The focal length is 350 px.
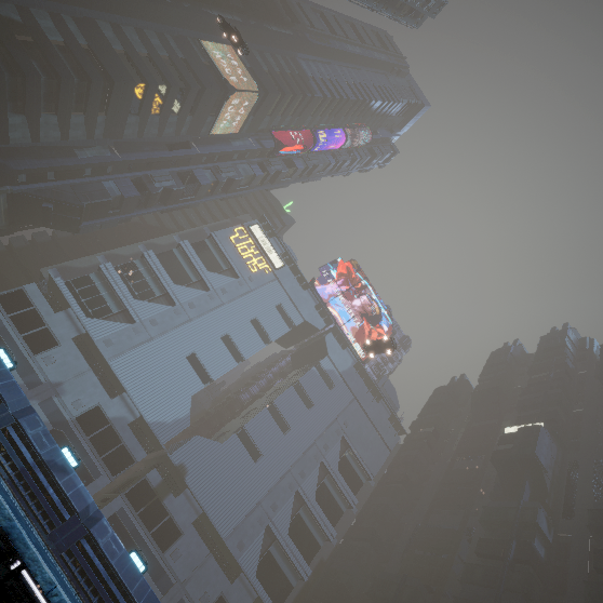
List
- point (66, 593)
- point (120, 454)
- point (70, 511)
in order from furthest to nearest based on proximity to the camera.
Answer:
point (120, 454), point (70, 511), point (66, 593)

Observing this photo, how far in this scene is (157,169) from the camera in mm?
51658

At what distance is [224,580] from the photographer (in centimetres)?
3984

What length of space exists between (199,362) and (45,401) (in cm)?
1718

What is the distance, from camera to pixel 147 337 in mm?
46358

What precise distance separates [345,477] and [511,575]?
2561 cm

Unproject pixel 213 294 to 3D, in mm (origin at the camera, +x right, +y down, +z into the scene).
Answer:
(-13560, -1020, 54509)

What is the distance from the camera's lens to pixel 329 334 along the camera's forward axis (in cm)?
6471

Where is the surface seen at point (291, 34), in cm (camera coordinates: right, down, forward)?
(-164, -4652, 6134)

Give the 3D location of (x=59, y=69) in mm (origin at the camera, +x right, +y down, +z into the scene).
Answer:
(-23549, -22650, 35528)

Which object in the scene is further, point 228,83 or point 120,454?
point 228,83

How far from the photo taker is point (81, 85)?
37.9 meters

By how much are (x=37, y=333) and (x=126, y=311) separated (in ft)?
31.5

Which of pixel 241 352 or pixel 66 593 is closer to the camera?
pixel 66 593

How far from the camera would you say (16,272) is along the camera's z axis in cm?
5398

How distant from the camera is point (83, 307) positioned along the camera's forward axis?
44.2m

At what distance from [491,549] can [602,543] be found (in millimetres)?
10838

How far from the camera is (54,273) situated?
152ft

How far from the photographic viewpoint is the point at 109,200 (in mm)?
46152

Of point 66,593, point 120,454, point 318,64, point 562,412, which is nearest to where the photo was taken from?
point 66,593

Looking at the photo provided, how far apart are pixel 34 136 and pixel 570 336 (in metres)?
93.0

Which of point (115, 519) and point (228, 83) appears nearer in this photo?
point (115, 519)

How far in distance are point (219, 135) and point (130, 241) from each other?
25773 millimetres
